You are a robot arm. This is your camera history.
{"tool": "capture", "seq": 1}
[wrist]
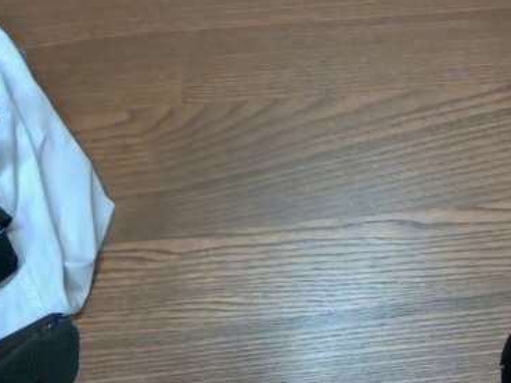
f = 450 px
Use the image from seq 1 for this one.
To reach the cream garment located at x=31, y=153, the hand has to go left.
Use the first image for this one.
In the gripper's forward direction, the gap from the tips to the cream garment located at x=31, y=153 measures 22.8 cm.
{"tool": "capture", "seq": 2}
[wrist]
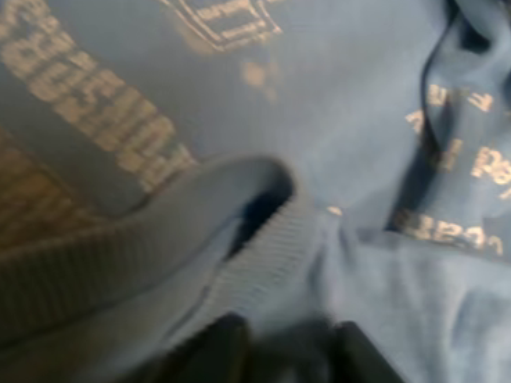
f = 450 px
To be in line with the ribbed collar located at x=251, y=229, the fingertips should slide 0.9 cm to the left.
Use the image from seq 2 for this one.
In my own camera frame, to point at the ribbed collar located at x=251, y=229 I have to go up.
